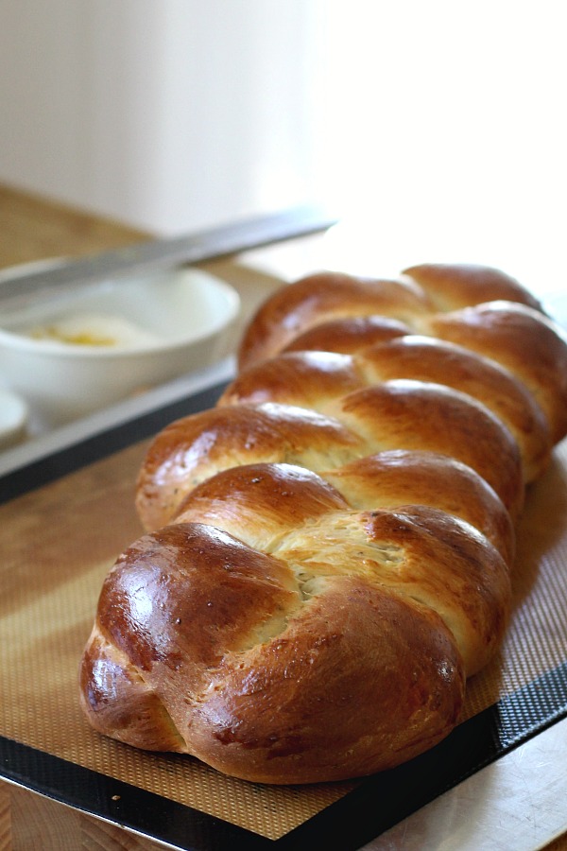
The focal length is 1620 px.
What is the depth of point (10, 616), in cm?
67.4
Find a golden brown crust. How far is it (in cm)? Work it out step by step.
Pixel: (280, 659)
Endpoints: (104, 599), (455, 719)
Size in pixels = √((455 − 104)² + (719 − 599)²) = 371 px
Real size ≈ 12.5 cm
Distance = focal length × real size ÷ size in pixels = 1620 × 12.5 ÷ 371 = 54.6 cm
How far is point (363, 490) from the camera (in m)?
0.639
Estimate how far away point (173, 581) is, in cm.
55.4
